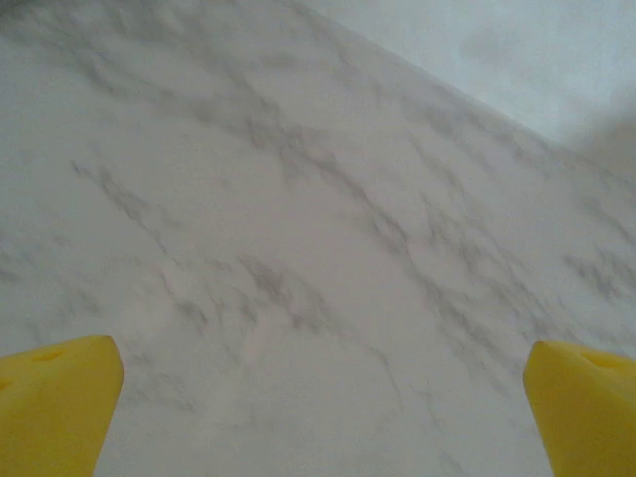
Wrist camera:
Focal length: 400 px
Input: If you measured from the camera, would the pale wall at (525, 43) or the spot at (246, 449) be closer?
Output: the spot at (246, 449)
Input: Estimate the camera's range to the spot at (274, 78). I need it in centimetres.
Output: 40.4 cm
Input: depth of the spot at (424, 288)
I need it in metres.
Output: 0.327 m
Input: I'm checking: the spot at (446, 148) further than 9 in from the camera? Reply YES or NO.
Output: YES
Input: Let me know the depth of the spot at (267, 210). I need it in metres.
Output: 0.323 m
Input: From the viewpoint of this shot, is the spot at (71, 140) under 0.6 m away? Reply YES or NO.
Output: YES
